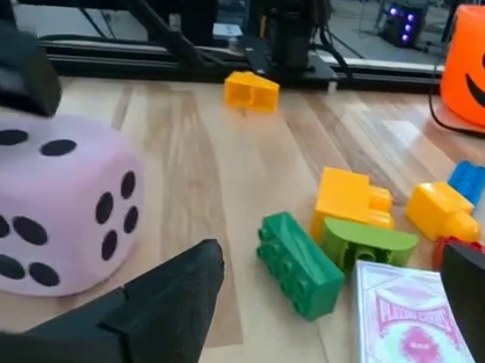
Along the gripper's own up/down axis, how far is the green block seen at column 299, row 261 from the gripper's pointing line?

Down 5.8 centimetres

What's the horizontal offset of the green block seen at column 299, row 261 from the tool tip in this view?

Left 0.9 centimetres

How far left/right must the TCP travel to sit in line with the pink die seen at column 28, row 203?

Left 13.5 centimetres

